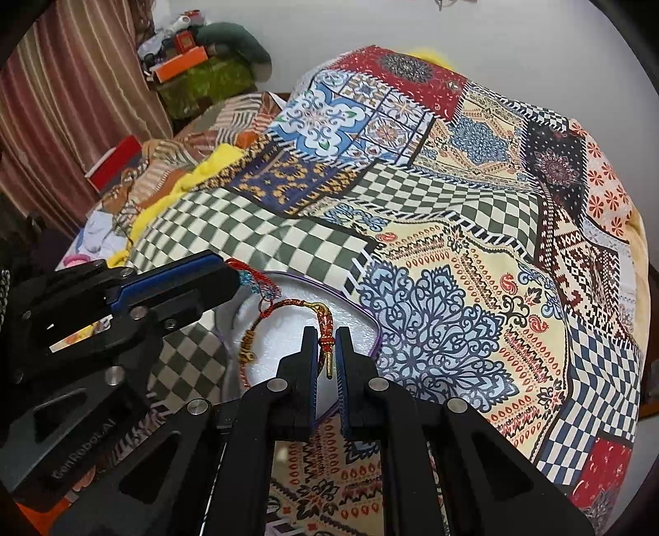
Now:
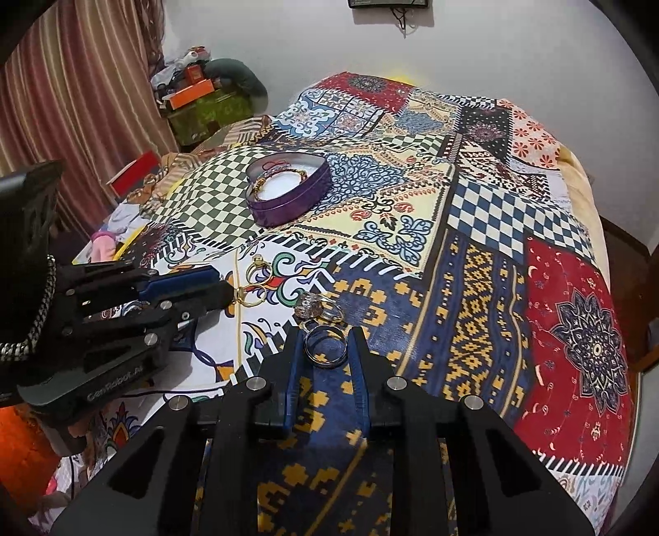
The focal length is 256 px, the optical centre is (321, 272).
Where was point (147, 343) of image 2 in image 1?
on the gripper
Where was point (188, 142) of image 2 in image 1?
[179, 116]
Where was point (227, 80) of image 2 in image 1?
[224, 46]
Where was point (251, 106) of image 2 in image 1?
[251, 74]
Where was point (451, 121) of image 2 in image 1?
[516, 141]
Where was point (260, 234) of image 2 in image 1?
hidden
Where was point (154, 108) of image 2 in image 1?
[142, 81]
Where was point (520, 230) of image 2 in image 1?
[594, 433]
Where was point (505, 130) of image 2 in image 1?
[578, 170]
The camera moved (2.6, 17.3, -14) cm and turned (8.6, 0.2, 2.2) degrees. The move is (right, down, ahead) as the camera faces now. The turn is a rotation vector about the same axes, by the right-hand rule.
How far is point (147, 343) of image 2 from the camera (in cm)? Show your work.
Match in image 1: it moves with the camera, so can't triangulate
Depth ≈ 9.4 cm
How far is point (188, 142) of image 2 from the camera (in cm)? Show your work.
Match in image 1: (179, 116)
Lens distortion: too large to triangulate
Depth ≈ 145.5 cm
